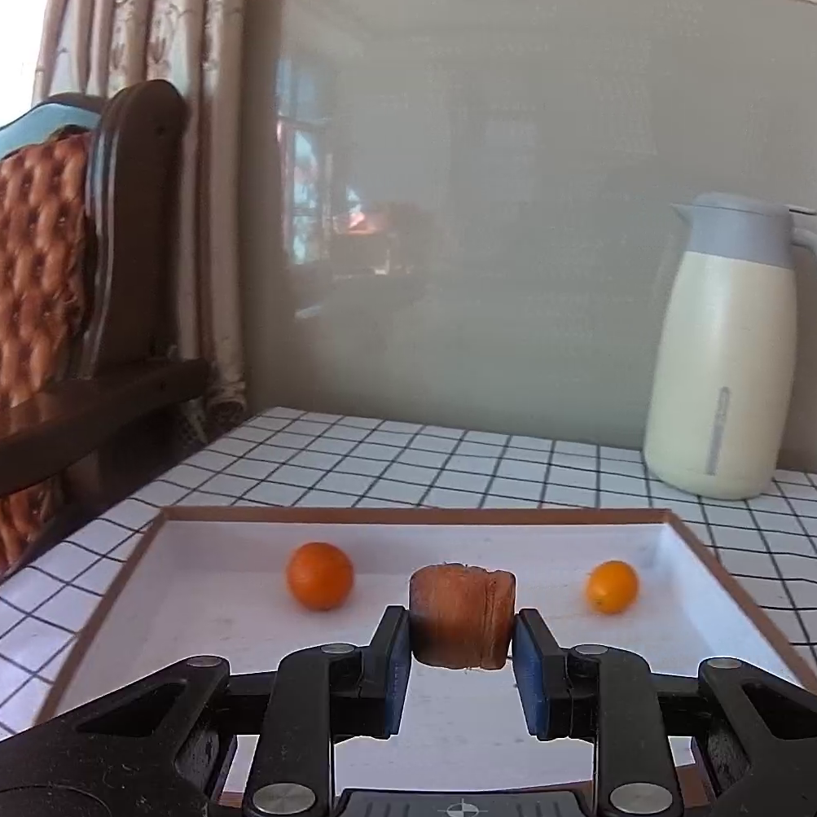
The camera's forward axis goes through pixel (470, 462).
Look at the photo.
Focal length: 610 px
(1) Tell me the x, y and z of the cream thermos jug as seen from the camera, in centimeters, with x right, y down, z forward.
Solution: (22.9, -8.9, 49.6)
